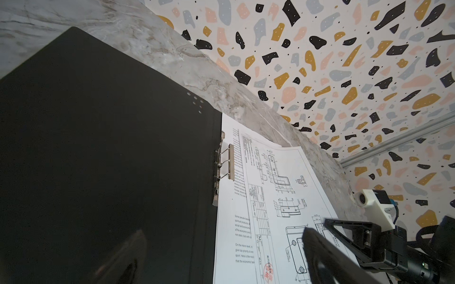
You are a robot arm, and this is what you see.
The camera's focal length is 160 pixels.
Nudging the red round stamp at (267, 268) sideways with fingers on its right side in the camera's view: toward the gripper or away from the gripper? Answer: Toward the gripper
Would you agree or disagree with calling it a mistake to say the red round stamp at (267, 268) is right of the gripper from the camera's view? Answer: Disagree
